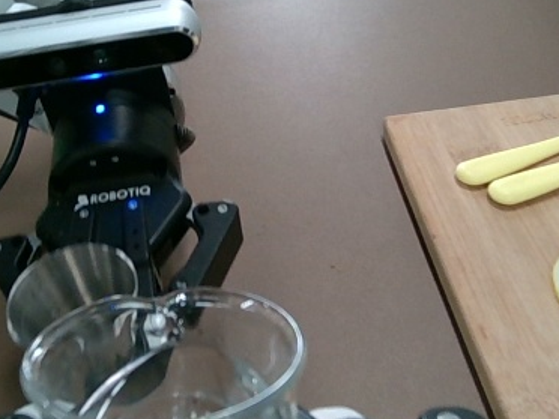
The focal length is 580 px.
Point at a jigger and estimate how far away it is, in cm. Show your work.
Position in the image: (75, 275)
Endpoints: (7, 314), (127, 256)
Apparent size = sqrt((127 - 7)^2 + (314 - 256)^2) = 133 px
True size: about 4.9 cm
Depth = focal length * true size / apparent size = 580 * 4.9 / 133 = 21.4 cm
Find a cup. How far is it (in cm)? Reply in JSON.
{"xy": [163, 397], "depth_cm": 14.0}
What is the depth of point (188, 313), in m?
0.145
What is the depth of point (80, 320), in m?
0.138
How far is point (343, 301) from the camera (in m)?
0.354
